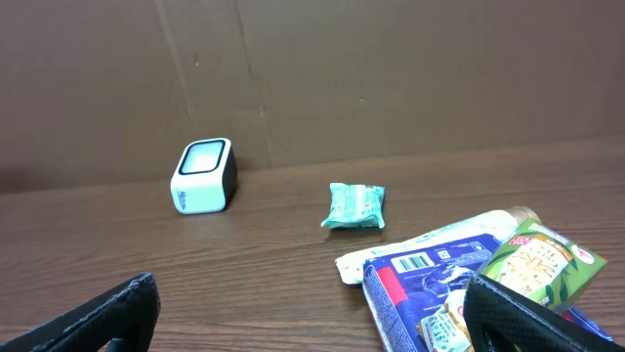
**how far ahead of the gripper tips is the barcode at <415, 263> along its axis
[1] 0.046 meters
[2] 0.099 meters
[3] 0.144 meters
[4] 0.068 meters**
3

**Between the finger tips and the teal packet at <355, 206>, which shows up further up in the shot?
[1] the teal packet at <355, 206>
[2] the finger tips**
1

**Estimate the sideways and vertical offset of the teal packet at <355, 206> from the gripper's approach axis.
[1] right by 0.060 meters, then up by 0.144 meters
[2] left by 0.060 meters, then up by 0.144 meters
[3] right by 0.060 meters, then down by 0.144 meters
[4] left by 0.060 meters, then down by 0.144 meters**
3

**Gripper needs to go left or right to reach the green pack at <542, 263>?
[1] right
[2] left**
1

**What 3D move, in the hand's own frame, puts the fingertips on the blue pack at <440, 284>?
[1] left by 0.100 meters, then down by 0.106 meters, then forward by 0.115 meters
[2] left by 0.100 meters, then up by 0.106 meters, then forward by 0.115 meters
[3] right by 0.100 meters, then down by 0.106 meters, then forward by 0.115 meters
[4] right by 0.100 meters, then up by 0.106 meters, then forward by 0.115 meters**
3

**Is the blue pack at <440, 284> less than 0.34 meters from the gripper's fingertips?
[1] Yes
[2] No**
1

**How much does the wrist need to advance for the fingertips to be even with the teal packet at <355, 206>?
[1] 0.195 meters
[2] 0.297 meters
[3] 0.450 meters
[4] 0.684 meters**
2

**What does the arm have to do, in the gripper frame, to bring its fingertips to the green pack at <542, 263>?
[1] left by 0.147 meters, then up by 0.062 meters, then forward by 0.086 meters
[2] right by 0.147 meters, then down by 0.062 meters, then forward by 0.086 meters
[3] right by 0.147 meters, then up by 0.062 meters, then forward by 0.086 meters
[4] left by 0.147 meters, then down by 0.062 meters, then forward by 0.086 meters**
2

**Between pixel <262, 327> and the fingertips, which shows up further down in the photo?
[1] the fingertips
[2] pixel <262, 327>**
2

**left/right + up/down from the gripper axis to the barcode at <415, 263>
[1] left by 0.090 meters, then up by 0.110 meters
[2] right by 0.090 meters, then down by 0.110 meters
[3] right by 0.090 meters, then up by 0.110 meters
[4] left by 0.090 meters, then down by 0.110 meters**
2

